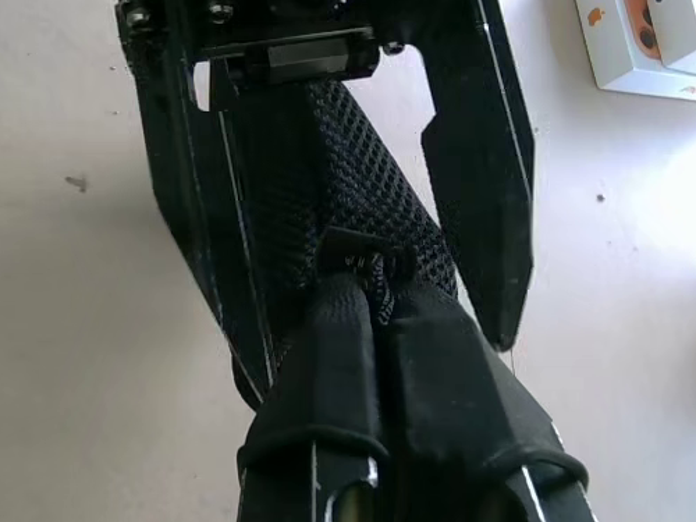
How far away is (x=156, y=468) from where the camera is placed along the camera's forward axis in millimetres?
198

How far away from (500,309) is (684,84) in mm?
338

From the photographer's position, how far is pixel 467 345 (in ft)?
0.22

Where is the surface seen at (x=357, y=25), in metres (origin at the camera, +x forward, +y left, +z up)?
(0.129, -0.002, 0.055)

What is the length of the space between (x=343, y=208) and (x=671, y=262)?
32.2 centimetres

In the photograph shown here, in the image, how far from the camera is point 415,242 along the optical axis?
12.8 cm

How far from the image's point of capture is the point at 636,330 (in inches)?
13.37

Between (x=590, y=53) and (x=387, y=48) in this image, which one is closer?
(x=387, y=48)

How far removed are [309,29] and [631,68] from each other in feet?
0.97

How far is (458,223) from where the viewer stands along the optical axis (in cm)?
13.5

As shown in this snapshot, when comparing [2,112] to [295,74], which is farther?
[2,112]

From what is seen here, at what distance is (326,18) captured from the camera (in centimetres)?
12.5

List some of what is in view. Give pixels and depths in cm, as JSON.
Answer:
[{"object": "pouch", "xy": [347, 196], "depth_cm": 12.8}]

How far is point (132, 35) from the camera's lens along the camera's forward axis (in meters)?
0.11

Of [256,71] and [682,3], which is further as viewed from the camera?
[682,3]

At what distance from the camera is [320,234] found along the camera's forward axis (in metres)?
0.12

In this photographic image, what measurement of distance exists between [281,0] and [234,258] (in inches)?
2.21

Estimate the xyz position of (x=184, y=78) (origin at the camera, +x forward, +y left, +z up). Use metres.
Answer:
(0.112, 0.034, 0.038)
